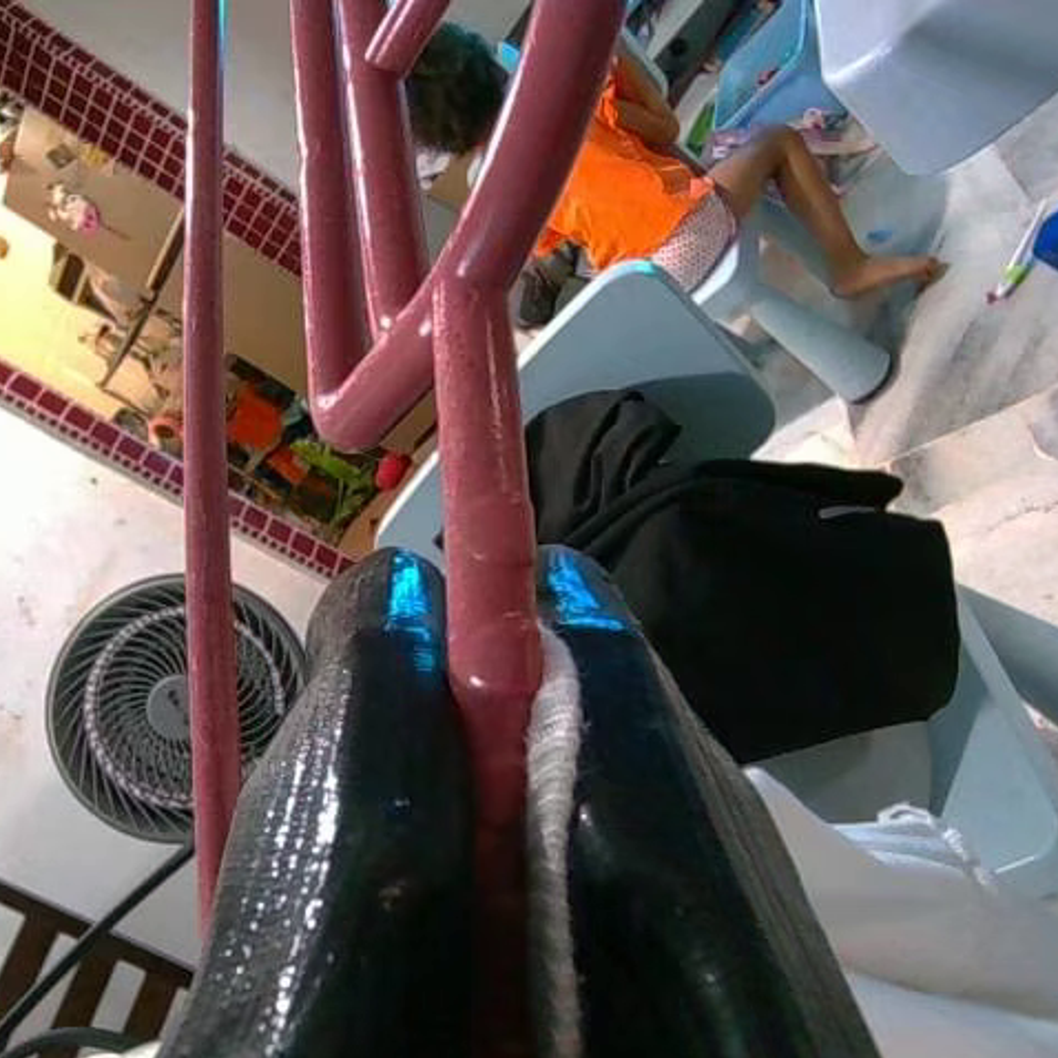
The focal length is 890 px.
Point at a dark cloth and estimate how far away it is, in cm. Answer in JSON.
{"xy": [797, 607], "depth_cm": 49.8}
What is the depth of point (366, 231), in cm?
11.8
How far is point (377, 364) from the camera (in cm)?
10.3
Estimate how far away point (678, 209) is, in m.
1.241
